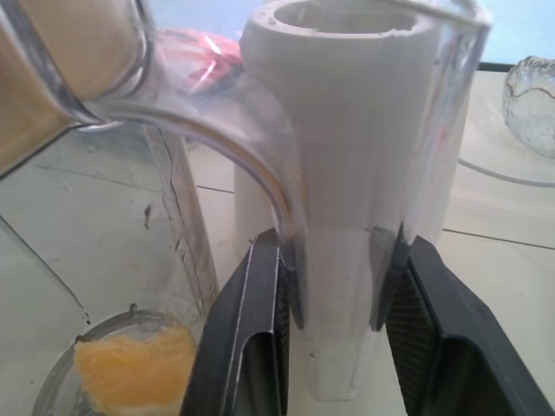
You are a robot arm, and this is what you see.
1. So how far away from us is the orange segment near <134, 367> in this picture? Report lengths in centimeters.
Approximately 12.4 centimeters.
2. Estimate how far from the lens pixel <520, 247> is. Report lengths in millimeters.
Approximately 241 millimeters.
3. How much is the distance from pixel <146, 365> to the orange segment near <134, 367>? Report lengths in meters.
Roughly 0.004 meters in a straight line.
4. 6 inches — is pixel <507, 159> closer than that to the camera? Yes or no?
No.
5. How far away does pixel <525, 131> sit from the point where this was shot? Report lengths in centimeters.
It's roughly 32.3 centimeters from the lens.
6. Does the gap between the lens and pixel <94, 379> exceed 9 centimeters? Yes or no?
Yes.
